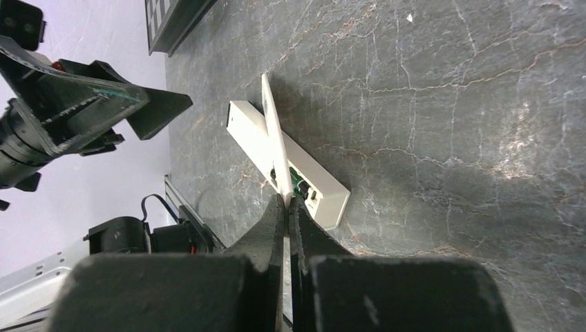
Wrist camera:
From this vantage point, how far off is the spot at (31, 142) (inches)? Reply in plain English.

I'd say 10.7 inches.

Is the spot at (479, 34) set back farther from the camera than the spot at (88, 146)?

No

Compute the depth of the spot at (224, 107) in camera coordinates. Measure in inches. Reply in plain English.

I'd estimate 13.8 inches.

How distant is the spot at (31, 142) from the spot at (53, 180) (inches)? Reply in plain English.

It comes to 18.8 inches.

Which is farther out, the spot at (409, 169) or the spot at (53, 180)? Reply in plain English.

The spot at (53, 180) is more distant.

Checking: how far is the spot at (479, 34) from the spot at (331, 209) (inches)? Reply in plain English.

Best guess: 4.4 inches.

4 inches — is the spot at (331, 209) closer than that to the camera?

No

